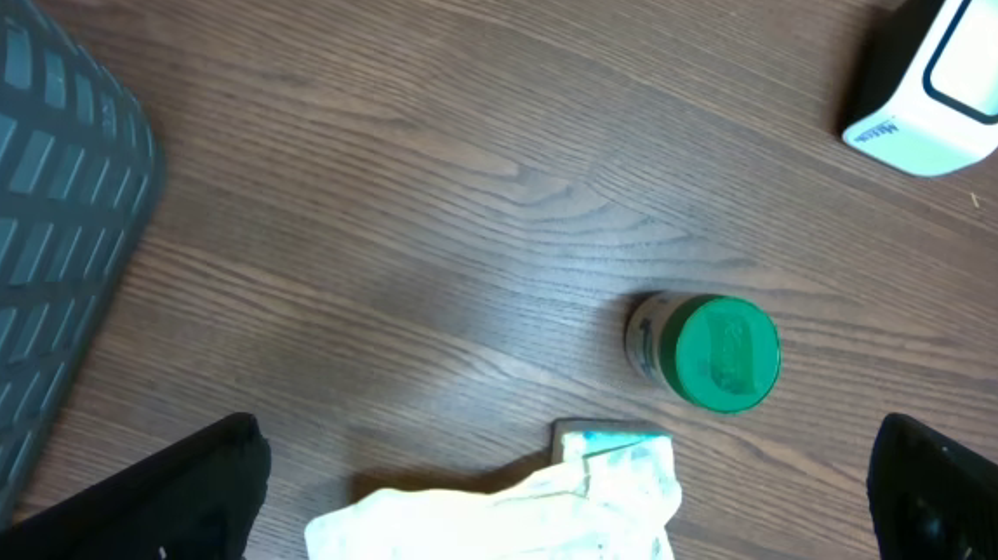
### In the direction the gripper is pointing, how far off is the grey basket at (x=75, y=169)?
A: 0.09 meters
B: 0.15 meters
B

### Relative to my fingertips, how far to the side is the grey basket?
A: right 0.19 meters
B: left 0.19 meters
B

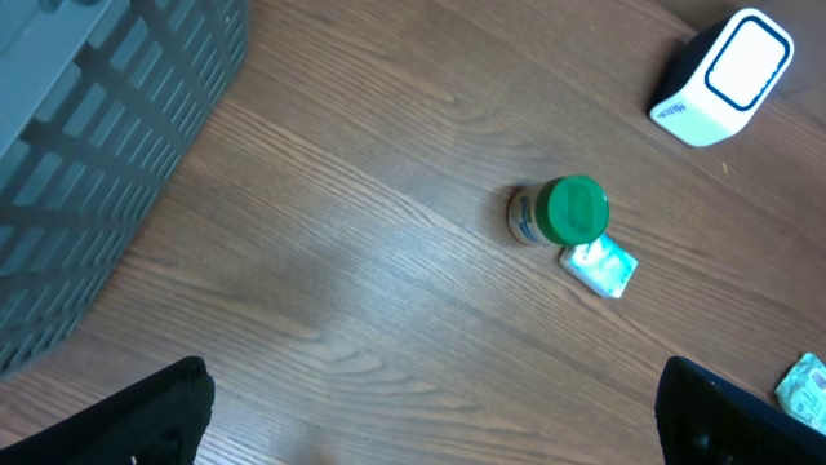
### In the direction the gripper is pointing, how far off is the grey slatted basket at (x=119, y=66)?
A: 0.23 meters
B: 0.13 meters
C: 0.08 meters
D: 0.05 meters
B

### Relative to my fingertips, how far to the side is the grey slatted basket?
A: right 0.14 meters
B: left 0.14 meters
B

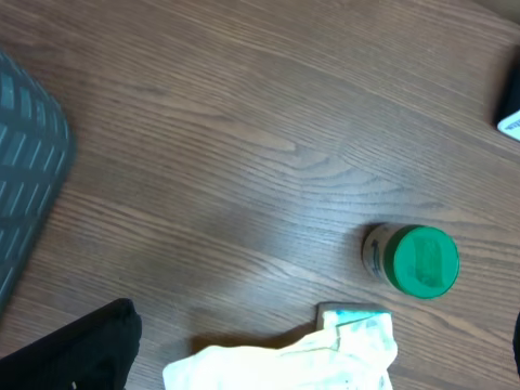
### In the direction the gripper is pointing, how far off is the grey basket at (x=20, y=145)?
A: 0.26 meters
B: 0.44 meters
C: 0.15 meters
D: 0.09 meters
C

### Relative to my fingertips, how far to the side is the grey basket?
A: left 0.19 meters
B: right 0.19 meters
A

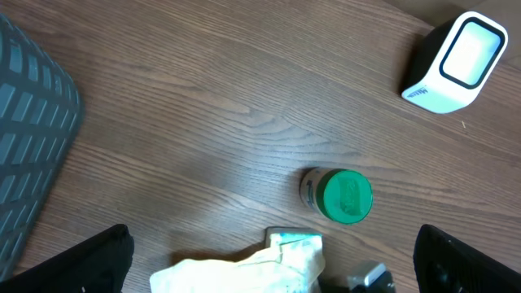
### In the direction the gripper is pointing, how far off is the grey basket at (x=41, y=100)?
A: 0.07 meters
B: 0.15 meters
B

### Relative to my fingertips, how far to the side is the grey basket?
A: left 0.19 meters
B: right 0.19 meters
A

